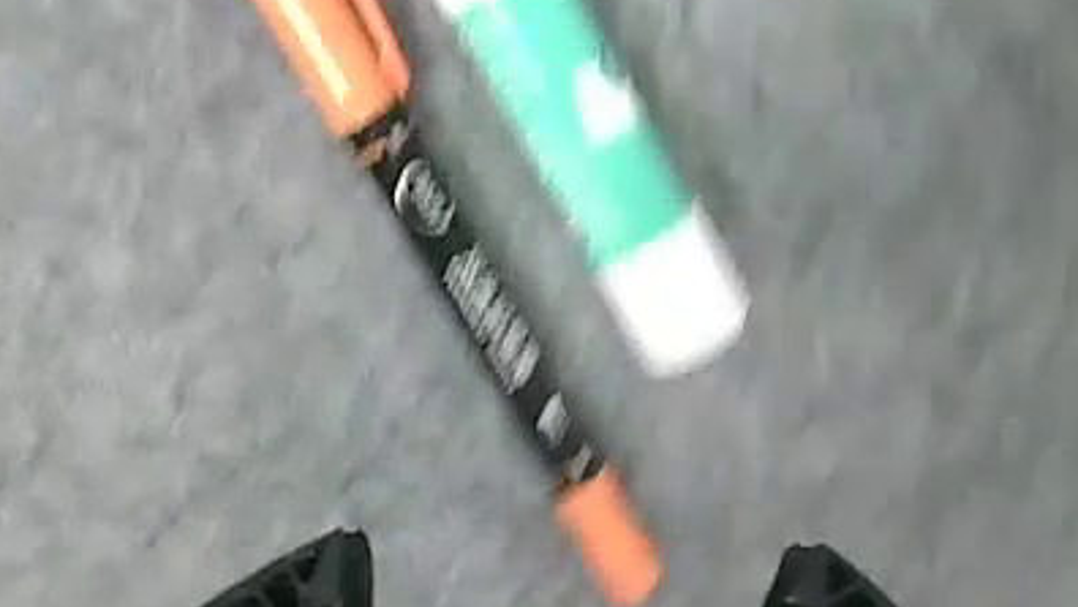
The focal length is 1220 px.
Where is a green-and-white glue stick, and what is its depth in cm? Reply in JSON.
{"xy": [573, 129], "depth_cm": 20.3}
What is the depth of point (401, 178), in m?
0.211
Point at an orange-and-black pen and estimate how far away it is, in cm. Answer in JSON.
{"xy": [439, 251], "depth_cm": 21.6}
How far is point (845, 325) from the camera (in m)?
0.227
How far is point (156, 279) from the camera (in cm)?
21.7
